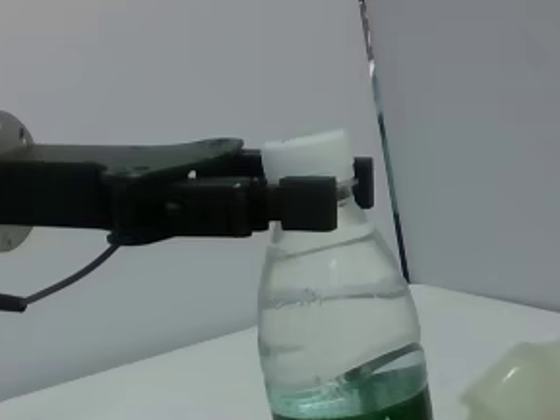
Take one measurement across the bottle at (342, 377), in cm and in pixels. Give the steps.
Real span: about 5.7 cm
Opposite edges: (268, 391), (425, 363)
Span in pixels = sqrt((425 - 268)^2 + (391 - 363)^2) = 159 px
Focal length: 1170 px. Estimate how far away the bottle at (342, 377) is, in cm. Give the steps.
Distance from the camera = focal length * real span / span in pixels = 1170 * 5.7 / 159 = 41.9 cm
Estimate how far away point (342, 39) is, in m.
0.92
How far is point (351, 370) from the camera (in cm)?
40.1
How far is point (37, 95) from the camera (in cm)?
84.6
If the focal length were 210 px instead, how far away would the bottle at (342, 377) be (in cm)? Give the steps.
Distance from the camera = focal length * real span / span in pixels = 210 * 5.7 / 159 = 7.5 cm
